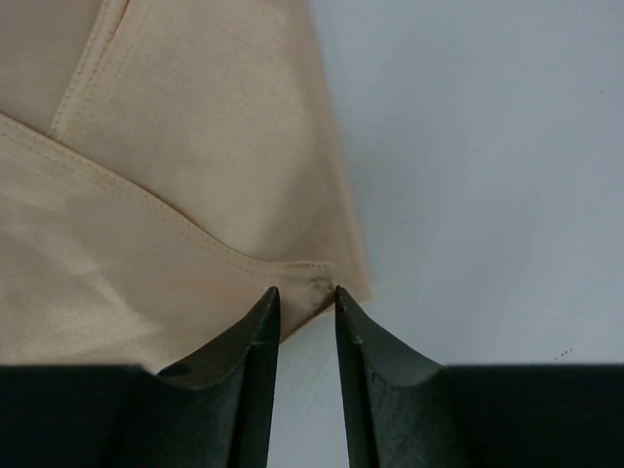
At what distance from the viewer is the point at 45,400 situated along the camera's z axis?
0.03 metres

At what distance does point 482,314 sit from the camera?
0.680 ft

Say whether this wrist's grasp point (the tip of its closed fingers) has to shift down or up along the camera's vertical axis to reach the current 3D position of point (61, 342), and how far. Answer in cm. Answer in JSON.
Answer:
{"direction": "down", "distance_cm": 2.4}

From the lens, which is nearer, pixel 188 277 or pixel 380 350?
pixel 380 350

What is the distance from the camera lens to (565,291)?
22.1 cm

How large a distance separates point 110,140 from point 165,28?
0.156 ft

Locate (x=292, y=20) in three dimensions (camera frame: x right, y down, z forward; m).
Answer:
(-0.007, -0.086, 0.152)

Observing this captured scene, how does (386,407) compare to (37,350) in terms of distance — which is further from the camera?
(37,350)

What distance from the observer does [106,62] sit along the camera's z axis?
0.14 metres

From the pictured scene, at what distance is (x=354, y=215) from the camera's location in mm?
178

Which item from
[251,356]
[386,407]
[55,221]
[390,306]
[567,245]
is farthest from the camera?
[567,245]

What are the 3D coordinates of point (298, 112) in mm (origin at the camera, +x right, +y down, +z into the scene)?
(-5, -51, 160)

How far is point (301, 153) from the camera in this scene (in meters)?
0.16

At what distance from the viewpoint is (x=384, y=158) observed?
180 mm

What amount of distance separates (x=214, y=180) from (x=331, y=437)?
13.9cm

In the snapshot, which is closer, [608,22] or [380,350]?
[380,350]

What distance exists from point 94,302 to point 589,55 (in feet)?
0.90

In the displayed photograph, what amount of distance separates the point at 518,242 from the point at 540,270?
0.080ft

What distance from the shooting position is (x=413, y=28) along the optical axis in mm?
175

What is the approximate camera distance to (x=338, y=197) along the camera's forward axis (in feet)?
0.57

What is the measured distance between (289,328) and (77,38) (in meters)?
0.14

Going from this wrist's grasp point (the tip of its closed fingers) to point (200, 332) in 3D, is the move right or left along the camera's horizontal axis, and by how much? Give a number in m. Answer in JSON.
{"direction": "left", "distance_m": 0.046}

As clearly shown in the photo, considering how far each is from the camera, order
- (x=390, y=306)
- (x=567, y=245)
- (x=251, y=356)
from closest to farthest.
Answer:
(x=251, y=356) → (x=390, y=306) → (x=567, y=245)

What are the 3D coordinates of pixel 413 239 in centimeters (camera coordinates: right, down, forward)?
(5.2, 0.2, 19.0)

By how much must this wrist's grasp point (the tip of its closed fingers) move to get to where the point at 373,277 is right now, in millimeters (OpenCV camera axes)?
(33, 0, 38)

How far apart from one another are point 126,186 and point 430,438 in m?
0.15

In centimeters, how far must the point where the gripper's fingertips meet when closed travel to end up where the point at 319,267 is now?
2.6
